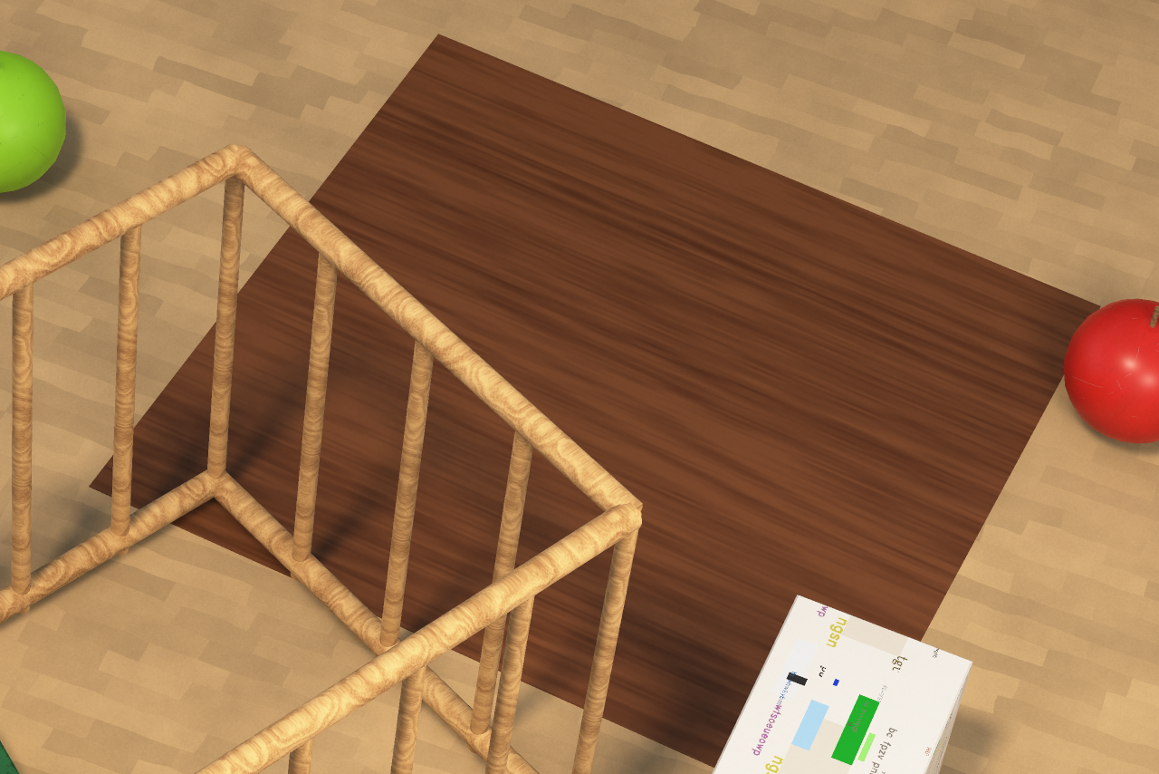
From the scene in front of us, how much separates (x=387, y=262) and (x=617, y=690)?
23.6 centimetres

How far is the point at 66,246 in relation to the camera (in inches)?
51.77

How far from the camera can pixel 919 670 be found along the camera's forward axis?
138.6cm

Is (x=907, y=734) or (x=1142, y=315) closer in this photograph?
(x=907, y=734)

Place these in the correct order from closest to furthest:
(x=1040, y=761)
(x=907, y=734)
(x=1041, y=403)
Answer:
(x=907, y=734), (x=1040, y=761), (x=1041, y=403)

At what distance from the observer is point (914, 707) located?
1.374 meters

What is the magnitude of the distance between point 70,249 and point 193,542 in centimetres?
19.7

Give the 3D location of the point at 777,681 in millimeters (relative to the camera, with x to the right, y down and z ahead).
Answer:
(72, 106, 1375)

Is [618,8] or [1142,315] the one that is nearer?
[1142,315]

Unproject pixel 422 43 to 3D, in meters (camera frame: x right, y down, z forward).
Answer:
(-0.069, -0.152, 1.682)

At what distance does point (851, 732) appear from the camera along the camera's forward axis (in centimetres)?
136.3

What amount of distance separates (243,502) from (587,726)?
0.200 metres

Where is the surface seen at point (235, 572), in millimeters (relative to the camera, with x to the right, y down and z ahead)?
(-133, 72, 1471)

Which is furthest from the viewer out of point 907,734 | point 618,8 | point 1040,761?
point 618,8

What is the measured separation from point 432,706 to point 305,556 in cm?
8.1

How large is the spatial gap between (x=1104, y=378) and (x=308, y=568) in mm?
333

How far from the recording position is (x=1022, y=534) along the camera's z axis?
1.530 m

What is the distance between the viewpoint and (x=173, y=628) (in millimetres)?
1450

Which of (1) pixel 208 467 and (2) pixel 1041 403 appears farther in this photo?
(2) pixel 1041 403

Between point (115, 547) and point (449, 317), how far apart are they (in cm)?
19.1

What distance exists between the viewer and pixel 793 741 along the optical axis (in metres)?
1.357

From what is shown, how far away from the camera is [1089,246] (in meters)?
1.644

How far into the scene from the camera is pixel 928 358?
158.9cm
